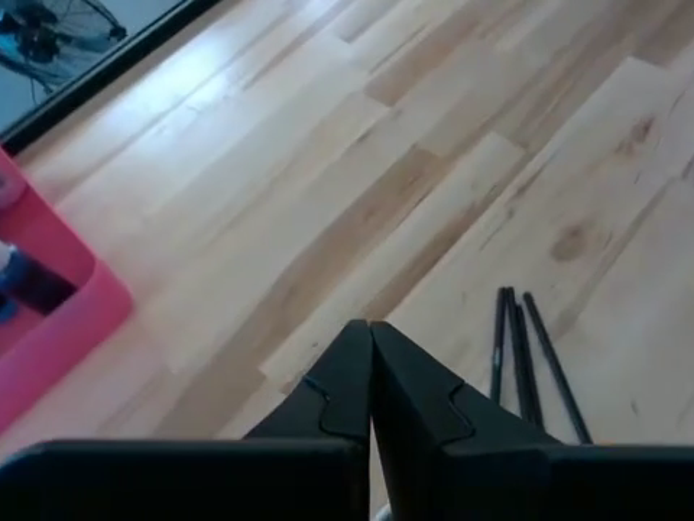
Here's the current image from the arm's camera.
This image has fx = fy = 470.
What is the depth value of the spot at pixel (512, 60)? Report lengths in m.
approx. 0.446 meters
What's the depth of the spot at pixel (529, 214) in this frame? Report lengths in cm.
approx. 37.0 centimeters
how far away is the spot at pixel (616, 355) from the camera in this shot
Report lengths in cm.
approx. 31.6 centimeters
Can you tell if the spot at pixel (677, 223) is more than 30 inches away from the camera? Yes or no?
no
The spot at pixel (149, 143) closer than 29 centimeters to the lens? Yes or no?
no
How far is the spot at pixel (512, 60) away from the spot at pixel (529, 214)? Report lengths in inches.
approx. 6.7 inches
